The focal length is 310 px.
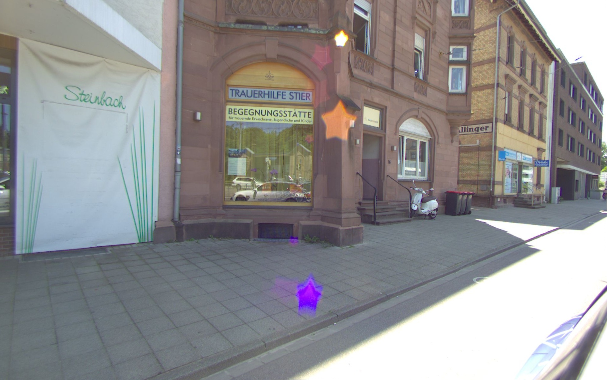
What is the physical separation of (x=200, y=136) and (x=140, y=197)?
5.66 feet

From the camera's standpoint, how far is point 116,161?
19.0 ft

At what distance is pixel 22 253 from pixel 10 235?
1.03 ft

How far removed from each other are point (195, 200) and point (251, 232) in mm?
1389

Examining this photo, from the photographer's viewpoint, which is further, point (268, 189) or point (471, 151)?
point (471, 151)

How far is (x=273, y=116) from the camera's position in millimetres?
7410

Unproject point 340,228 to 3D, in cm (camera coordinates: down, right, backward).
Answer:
(86, 88, -668)

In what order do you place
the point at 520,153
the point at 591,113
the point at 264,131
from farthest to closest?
the point at 591,113, the point at 520,153, the point at 264,131

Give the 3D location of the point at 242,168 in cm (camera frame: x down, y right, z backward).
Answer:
(-40, -135, -741)

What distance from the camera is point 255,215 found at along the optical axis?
7.11 m

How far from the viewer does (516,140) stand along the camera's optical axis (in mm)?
21787

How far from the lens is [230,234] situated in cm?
689

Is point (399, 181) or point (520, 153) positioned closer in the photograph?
point (399, 181)

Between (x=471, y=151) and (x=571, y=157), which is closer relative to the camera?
(x=471, y=151)

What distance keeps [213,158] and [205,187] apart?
66cm

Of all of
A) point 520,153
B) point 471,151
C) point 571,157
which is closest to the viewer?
point 471,151

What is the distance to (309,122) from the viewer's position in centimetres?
749

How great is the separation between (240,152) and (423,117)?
356 inches

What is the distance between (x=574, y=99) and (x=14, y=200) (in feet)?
154

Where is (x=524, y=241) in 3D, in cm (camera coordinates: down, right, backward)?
(144, 611, -851)

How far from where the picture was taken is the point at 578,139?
37502mm

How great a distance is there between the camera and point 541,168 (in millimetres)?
27280

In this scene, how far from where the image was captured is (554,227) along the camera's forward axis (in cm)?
1117
